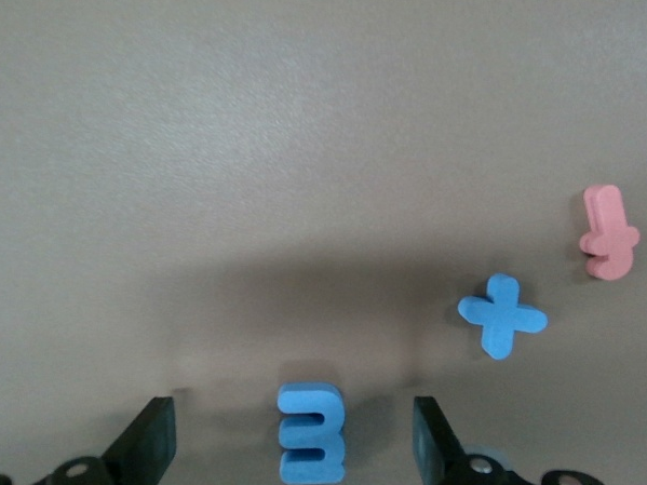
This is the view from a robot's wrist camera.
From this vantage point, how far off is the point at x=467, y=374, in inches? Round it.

6

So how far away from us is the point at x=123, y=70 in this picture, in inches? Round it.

6

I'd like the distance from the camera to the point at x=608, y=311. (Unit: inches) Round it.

6

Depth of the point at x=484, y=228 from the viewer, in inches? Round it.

6

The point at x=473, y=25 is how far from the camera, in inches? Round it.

6

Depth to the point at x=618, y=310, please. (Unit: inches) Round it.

6

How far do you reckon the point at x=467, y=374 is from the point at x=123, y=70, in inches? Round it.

6

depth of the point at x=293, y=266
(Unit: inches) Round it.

6

